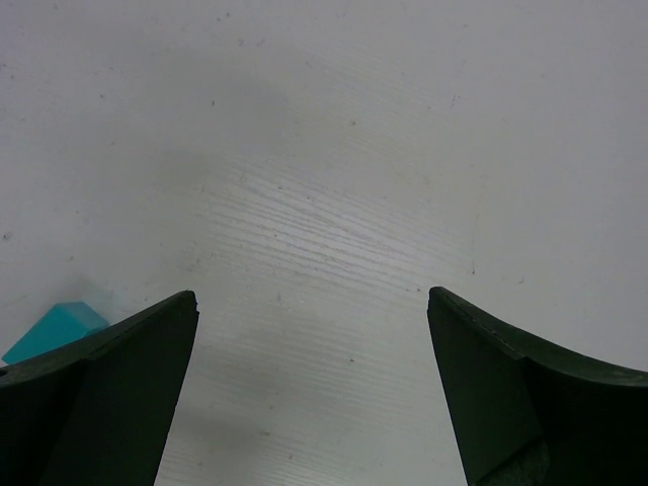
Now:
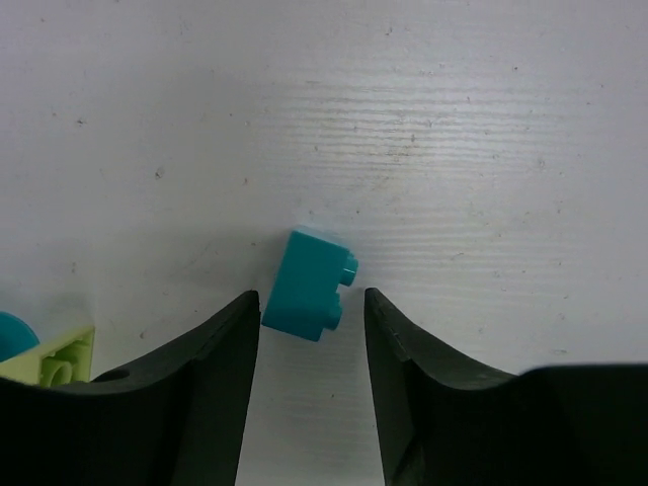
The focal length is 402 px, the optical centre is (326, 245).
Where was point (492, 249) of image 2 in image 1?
[234, 347]
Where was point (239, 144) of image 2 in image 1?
[75, 233]
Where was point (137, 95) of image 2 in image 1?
[11, 182]
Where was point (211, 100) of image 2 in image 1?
[65, 200]
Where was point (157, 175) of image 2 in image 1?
[4, 239]
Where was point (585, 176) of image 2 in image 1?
[306, 312]
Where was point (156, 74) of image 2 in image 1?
[31, 173]
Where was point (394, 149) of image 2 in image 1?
[183, 264]
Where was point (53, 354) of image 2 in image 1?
out of view
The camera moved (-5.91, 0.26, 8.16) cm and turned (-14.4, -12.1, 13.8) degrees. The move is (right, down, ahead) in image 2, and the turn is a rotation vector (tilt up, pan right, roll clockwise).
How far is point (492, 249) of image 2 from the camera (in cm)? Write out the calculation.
Match in image 1: (234, 347)
Lens distortion: small
Corrected for the turn = (234, 347) rotated by (14.4, 12.1, -13.8) degrees = (335, 251)
Parallax in x = 335 - 492 = -157 px
Pixels from centre = 335 - 326 = 9 px
Depth = (focal length * move right - pixels from centre * move ahead) / parallax = (402 * (-5.91) - 9 * 8.16) / (-157) = (-2375.82 - 73.44) / (-157) = -2449.26 / (-157) = 15.6 cm
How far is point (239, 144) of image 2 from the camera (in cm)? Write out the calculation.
Match in image 1: (75, 233)
Lens distortion: small
Corrected for the turn = (75, 233) rotated by (14.4, 12.1, -13.8) degrees = (169, 183)
Parallax in x = 169 - 239 = -70 px
Pixels from centre = 169 - 326 = -157 px
Depth = (focal length * move right - pixels from centre * move ahead) / parallax = (402 * (-5.91) - (-157) * 8.16) / (-70) = (-2375.82 - (-1281.12)) / (-70) = -1094.7 / (-70) = 15.6 cm
